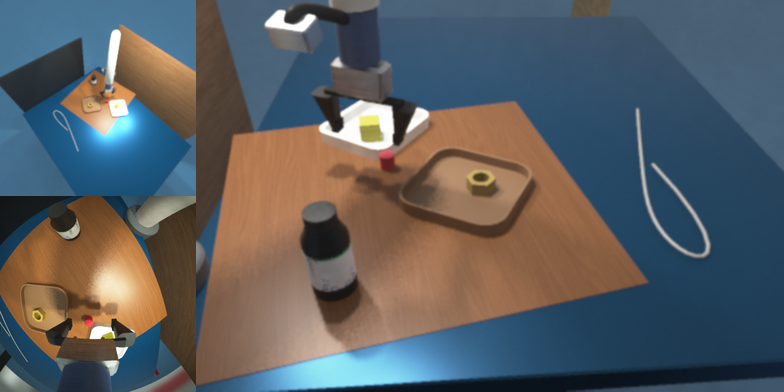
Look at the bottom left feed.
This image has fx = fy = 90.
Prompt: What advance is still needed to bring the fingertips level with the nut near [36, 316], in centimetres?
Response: 5

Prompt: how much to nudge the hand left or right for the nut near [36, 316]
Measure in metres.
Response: 0.15 to the left

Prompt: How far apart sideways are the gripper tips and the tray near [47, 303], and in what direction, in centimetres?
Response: 11 to the left

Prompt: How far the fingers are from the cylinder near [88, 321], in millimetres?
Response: 47

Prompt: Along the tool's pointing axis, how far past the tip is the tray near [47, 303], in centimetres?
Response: 5

